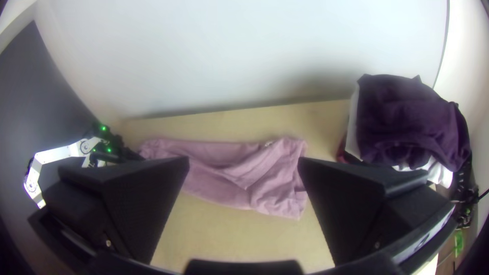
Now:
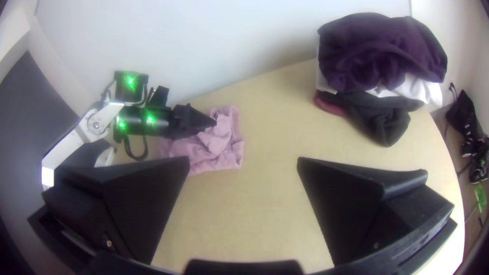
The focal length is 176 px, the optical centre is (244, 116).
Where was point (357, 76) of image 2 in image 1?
[388, 154]
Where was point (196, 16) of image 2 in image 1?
[221, 24]
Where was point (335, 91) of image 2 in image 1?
[362, 160]
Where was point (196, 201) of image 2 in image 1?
[201, 237]
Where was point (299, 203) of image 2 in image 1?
[304, 259]
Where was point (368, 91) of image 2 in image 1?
[392, 166]
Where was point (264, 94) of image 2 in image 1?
[284, 134]
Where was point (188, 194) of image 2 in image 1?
[192, 227]
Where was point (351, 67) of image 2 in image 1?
[387, 148]
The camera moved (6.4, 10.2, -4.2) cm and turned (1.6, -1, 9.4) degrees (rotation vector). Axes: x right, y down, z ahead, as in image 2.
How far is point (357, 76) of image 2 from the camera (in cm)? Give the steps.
Match in image 1: (388, 154)
Lens distortion: too large to triangulate
Depth by eye ≈ 26.6 cm
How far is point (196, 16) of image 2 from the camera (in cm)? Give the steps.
Match in image 1: (221, 24)
Lens distortion: too large to triangulate
Depth by eye ≈ 52.8 cm
